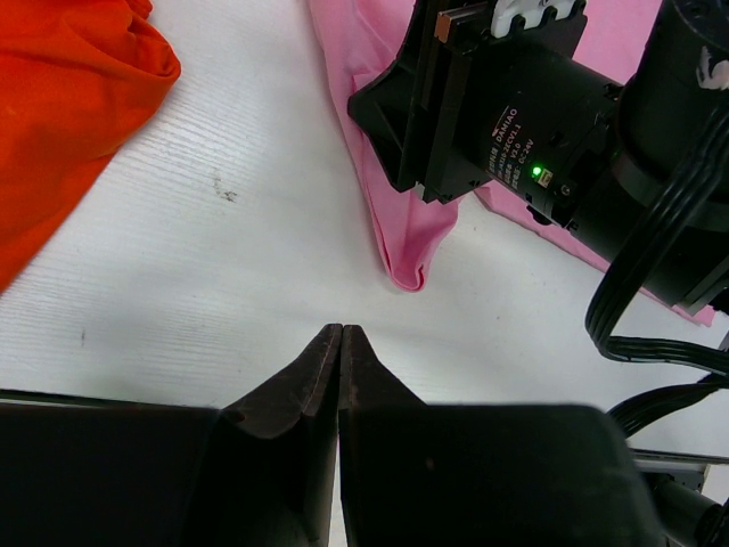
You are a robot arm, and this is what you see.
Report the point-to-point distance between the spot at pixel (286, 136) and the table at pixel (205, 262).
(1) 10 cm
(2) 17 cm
(1)
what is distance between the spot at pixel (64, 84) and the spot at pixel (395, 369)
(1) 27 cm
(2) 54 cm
(1)
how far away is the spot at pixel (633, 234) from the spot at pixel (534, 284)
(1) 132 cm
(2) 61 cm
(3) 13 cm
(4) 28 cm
(4)
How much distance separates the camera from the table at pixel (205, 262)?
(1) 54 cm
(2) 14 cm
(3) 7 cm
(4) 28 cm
(4)
